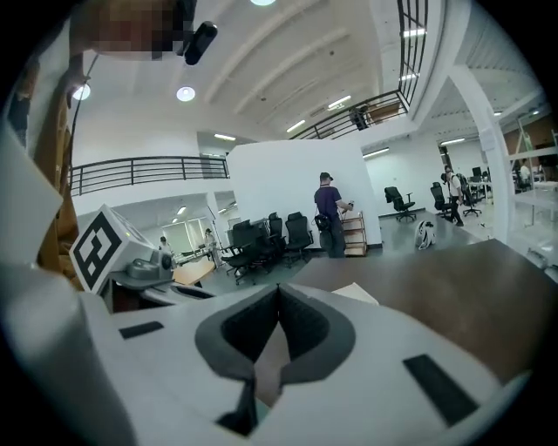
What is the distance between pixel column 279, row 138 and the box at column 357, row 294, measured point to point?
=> Approximately 340.1 inches
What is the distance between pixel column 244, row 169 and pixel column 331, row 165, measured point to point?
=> Approximately 106.3 inches
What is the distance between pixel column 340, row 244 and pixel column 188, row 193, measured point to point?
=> Approximately 161.8 inches
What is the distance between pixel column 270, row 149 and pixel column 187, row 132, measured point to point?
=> Approximately 129.8 inches
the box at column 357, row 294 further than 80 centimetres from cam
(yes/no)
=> No
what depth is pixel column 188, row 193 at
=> Approximately 135.4 inches
